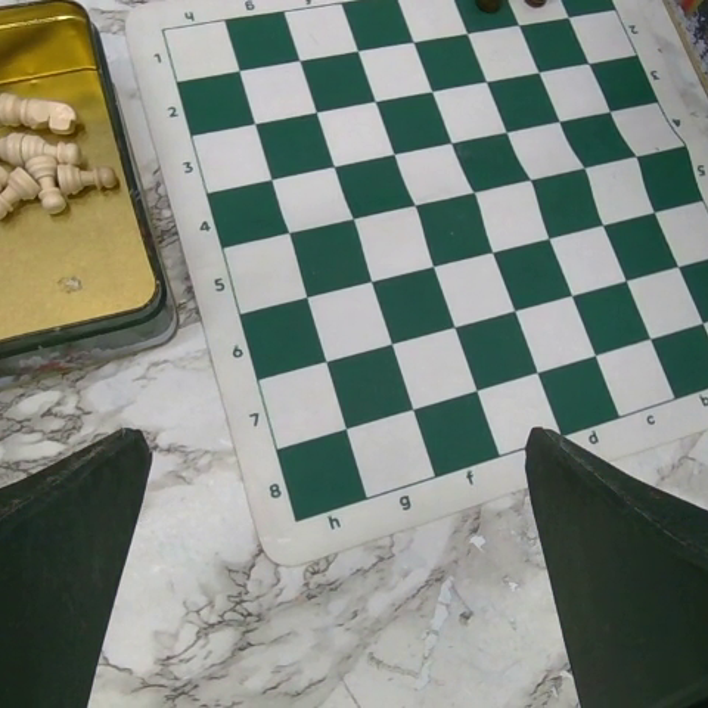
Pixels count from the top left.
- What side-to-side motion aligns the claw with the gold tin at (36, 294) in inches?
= left: 6
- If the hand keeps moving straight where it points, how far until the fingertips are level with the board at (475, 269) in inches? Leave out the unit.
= 8
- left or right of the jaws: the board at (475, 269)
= right
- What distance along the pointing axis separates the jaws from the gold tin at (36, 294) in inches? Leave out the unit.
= 6
